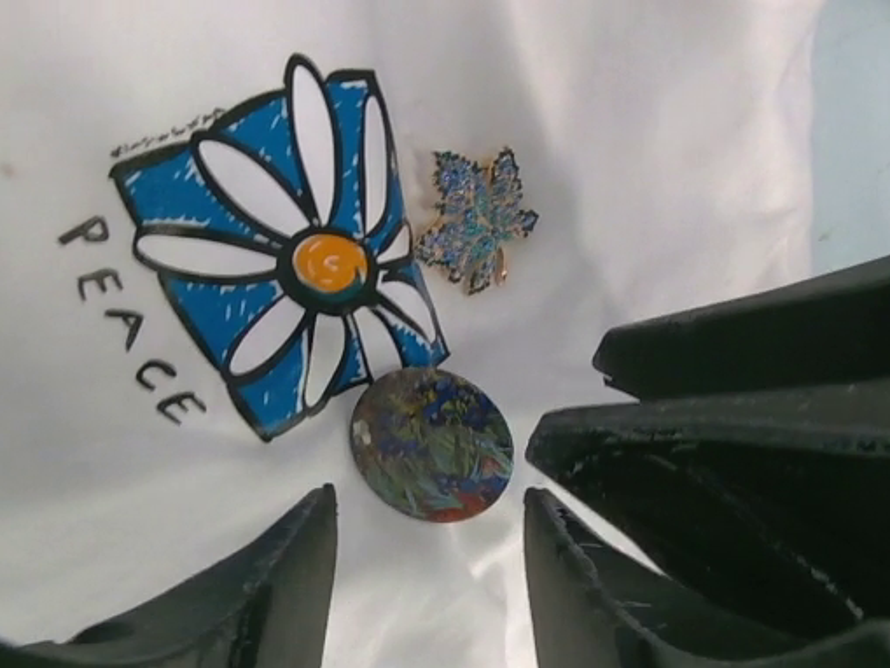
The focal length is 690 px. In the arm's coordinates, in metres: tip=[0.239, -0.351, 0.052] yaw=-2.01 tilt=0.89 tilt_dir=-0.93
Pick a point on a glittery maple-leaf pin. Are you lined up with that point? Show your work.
Glittery maple-leaf pin: pixel (483, 214)
Spot straight below the gripper: (372, 482)
Error right in the picture ≈ 0.036 m
Error up in the picture ≈ 0.070 m
Picture right, in the arm's axes = (cos(yaw), sin(yaw)) = (cos(-2.01), sin(-2.01)) = (-0.425, -0.905)
Picture up, in the arm's axes = (-sin(yaw), cos(yaw)) = (0.905, -0.425)
Move = error right × picture right + error up × picture up = 0.036 × (-0.425, -0.905) + 0.070 × (0.905, -0.425) = (0.048, -0.062) m
New position = tip + move = (0.239, -0.351) + (0.048, -0.062) = (0.287, -0.413) m
Distance to move = √(0.048² + (-0.062)²) = 0.078 m
Lined up (within 0.02 m)? 0.078 ≥ 0.02, so no
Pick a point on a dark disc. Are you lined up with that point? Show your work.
Dark disc: pixel (432, 438)
Spot straight below the gripper: (372, 482)
Error right in the picture ≈ 0.012 m
Error up in the picture ≈ 0.011 m
Picture right, in the arm's axes = (cos(yaw), sin(yaw)) = (cos(-2.01), sin(-2.01)) = (-0.425, -0.905)
Picture up, in the arm's axes = (-sin(yaw), cos(yaw)) = (0.905, -0.425)
Move = error right × picture right + error up × picture up = 0.012 × (-0.425, -0.905) + 0.011 × (0.905, -0.425) = (0.005, -0.016) m
New position = tip + move = (0.239, -0.351) + (0.005, -0.016) = (0.244, -0.367) m
Distance to move = √(0.005² + (-0.016)²) = 0.017 m
Lined up (within 0.02 m)? 0.017 < 0.02, so yes
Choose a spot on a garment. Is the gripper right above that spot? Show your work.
Garment: pixel (42, 499)
Spot straight below the gripper: (372, 482)
Error right in the picture ≈ -0.073 m
Error up in the picture ≈ 0.002 m
Picture right, in the arm's axes = (cos(yaw), sin(yaw)) = (cos(-2.01), sin(-2.01)) = (-0.425, -0.905)
Picture up, in the arm's axes = (-sin(yaw), cos(yaw)) = (0.905, -0.425)
Move = error right × picture right + error up × picture up = -0.073 × (-0.425, -0.905) + 0.002 × (0.905, -0.425) = (0.033, 0.065) m
New position = tip + move = (0.239, -0.351) + (0.033, 0.065) = (0.272, -0.286) m
Distance to move = √(0.033² + 0.065²) = 0.073 m
Lined up (within 0.02 m)? 0.073 ≥ 0.02, so no
